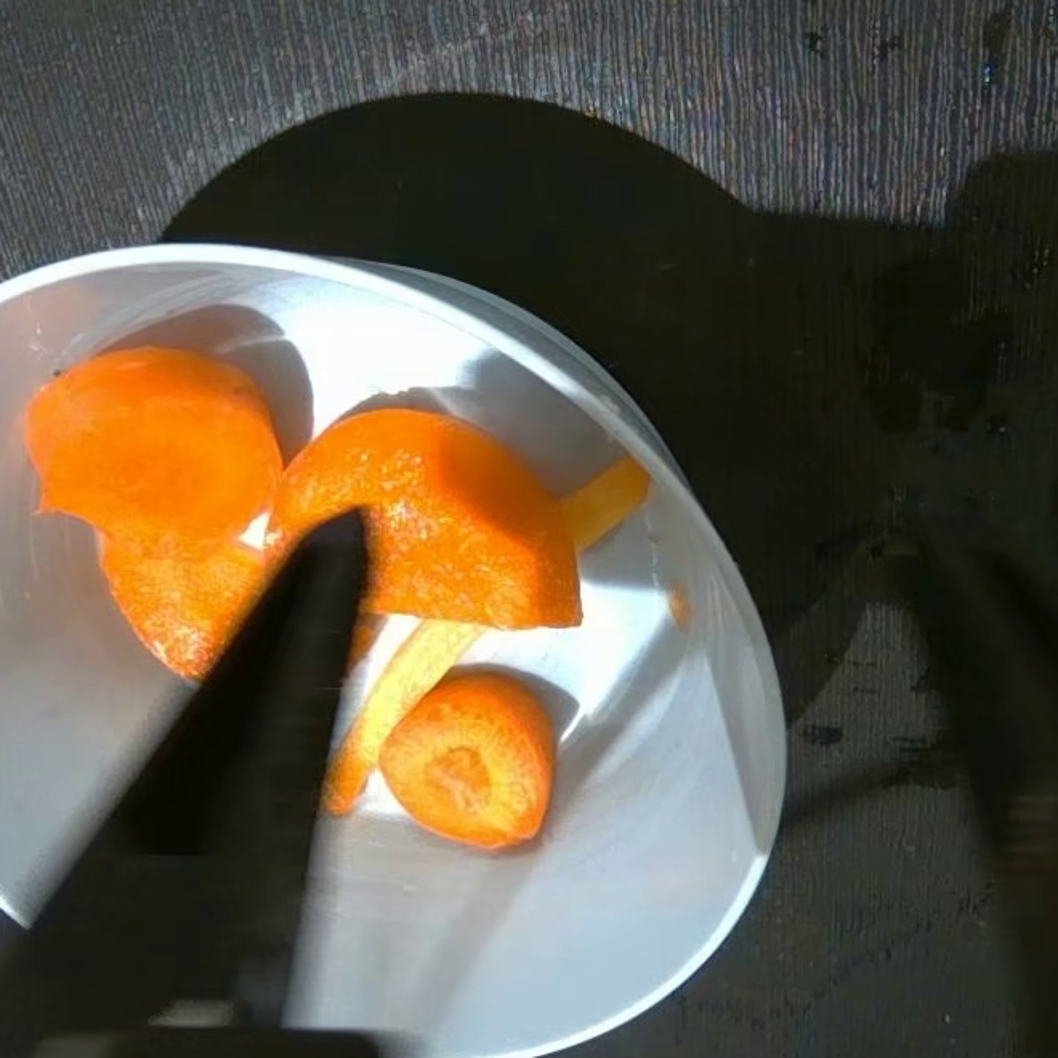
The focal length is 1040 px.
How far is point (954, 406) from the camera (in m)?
0.143
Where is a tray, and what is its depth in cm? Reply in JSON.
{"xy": [896, 191], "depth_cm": 13.2}
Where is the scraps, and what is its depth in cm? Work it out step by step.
Pixel: (432, 531)
Opposite edges: (279, 494), (574, 535)
Apparent span = sqrt((574 - 279)^2 + (535 - 494)^2) = 298 px
Actual span: about 4.2 cm
Depth = focal length * actual span / apparent span = 1040 * 4.2 / 298 = 14.7 cm
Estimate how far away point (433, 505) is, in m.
0.139
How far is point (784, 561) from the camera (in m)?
0.159
